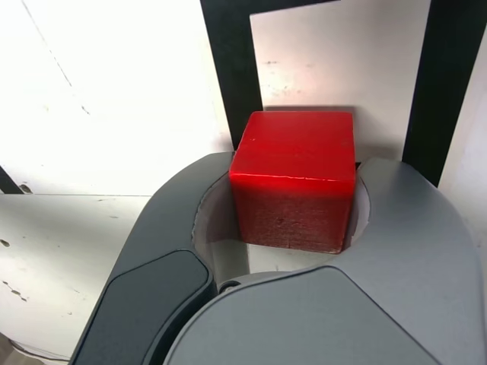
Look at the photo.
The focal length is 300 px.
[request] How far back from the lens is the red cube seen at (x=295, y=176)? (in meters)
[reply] I'd estimate 0.095 m.
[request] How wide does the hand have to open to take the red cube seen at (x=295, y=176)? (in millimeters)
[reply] I'd estimate 40 mm.
